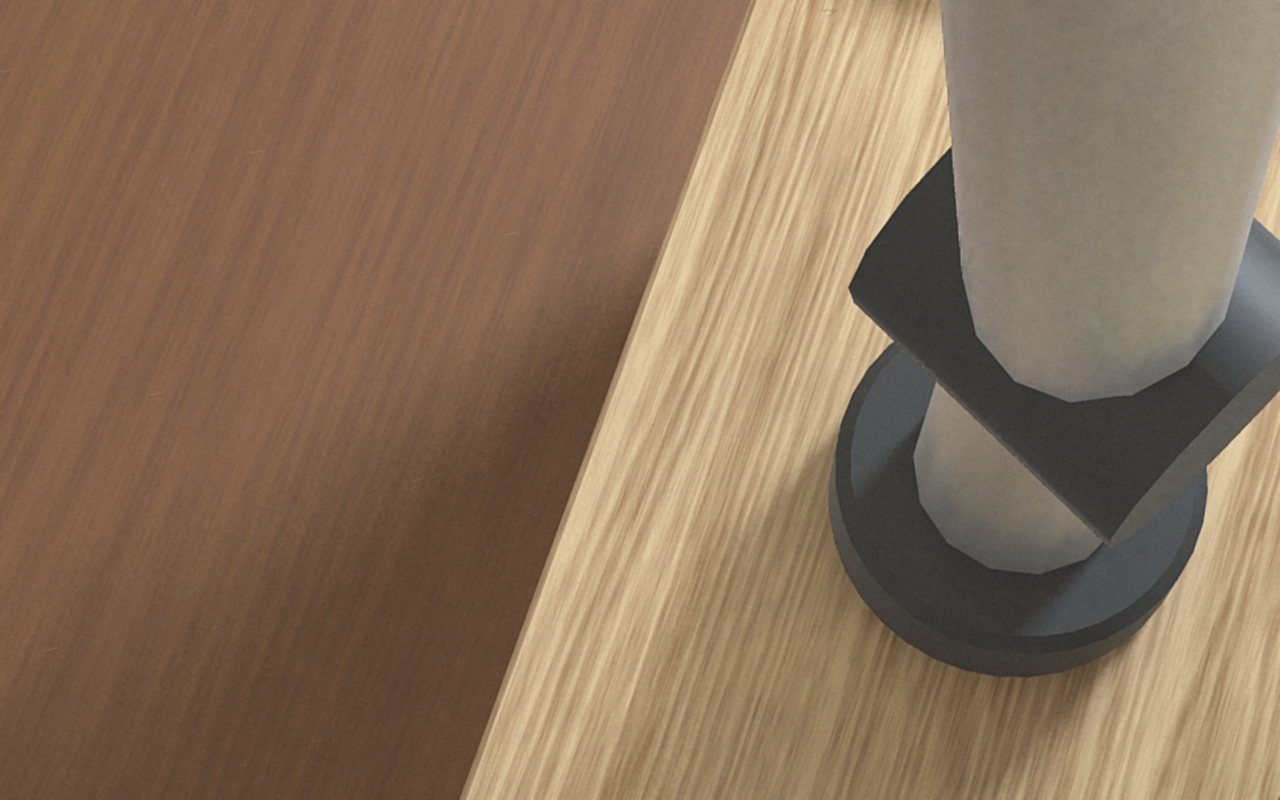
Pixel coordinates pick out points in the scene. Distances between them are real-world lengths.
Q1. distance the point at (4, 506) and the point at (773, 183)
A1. approx. 910 millimetres

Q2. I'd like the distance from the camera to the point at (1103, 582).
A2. approx. 842 millimetres

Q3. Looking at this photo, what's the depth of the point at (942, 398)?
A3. approx. 786 millimetres

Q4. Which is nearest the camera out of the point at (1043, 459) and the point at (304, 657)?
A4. the point at (1043, 459)

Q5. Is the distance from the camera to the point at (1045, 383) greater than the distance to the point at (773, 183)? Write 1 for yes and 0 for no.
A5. 0

